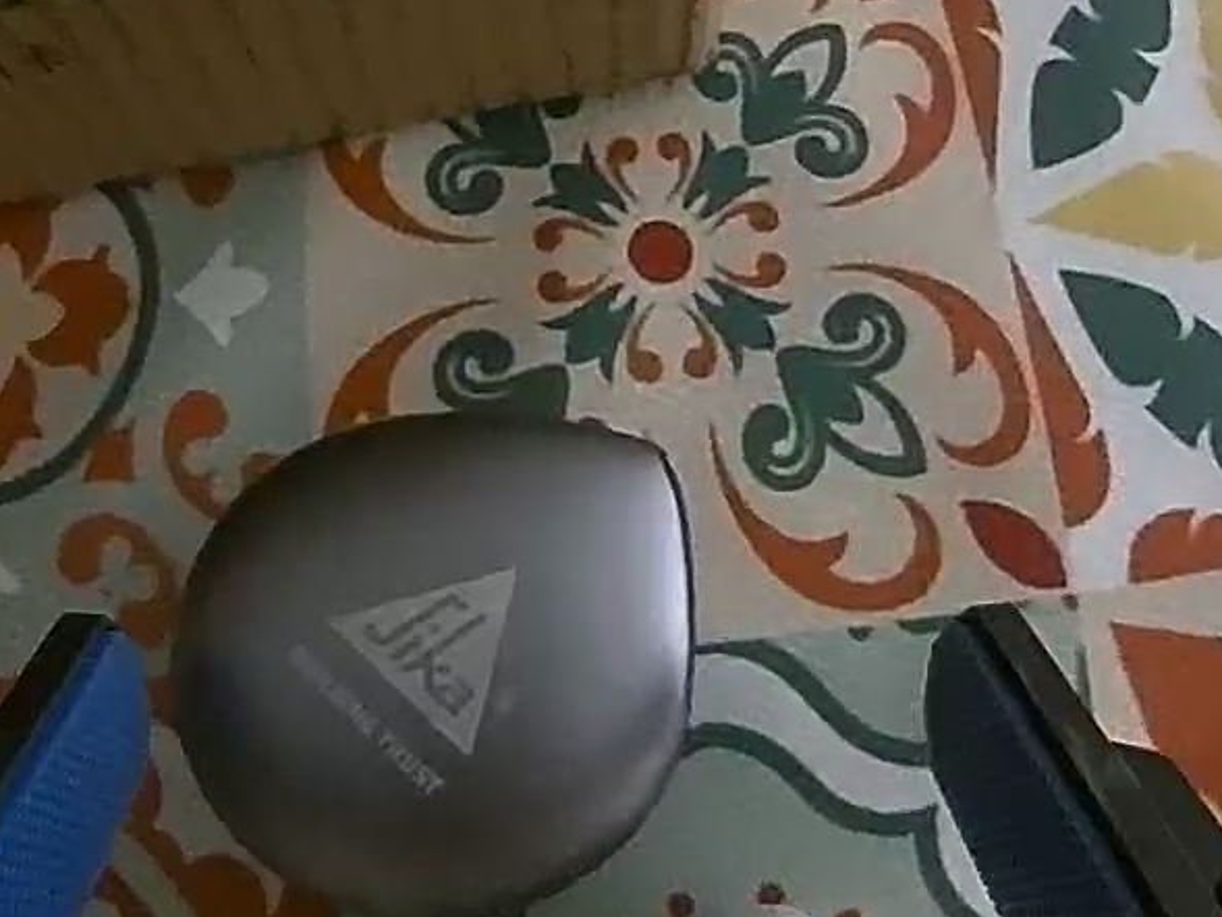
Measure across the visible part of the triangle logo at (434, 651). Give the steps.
True size ≈ 1.7 cm
Edge pixels: (418, 591), (462, 753)
Size in the image = √((462 − 418)² + (753 − 591)²) = 168 px
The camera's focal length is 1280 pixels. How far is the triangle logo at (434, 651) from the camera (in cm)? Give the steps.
Depth = focal length × true size ÷ size in the image = 1280 × 1.7 ÷ 168 = 13.0 cm
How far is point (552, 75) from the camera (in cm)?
16.3
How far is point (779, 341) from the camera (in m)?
0.158
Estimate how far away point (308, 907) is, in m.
0.136
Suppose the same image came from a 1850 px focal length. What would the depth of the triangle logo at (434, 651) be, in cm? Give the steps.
Depth = focal length × true size ÷ size in the image = 1850 × 1.7 ÷ 168 = 18.7 cm
